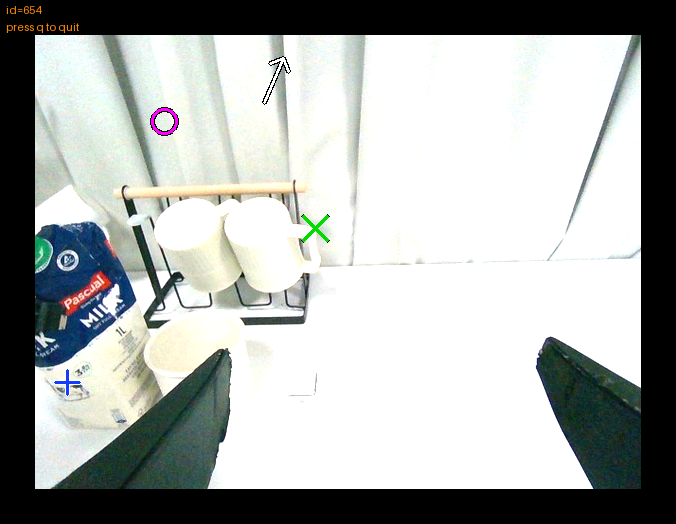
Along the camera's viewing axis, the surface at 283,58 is 44.1 cm out.
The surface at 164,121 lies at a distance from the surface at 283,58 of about 18.7 cm.
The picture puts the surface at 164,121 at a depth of 50.4 cm.
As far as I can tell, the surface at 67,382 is 32.2 cm from the camera.
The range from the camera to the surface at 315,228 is 59.2 cm.
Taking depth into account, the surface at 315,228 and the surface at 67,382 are 37.1 cm apart.
